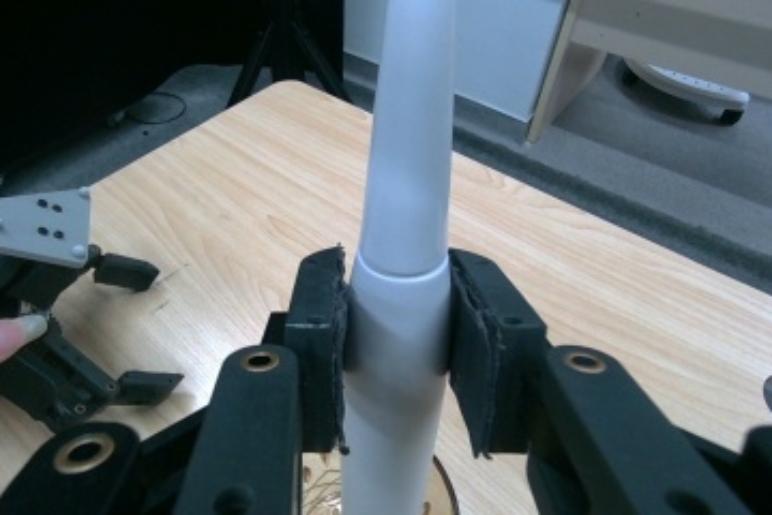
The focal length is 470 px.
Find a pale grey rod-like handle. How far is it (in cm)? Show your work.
Location: (404, 215)
Endpoints: (357, 255), (447, 260)
Apparent size = √((447 − 357)² + (260 − 255)²) = 90 px
Physical size ≈ 1.7 cm
Distance from the camera = focal length × physical size / apparent size = 470 × 1.7 / 90 = 8.9 cm
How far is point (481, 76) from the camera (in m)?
1.39
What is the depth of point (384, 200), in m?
0.08
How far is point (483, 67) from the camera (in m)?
1.37
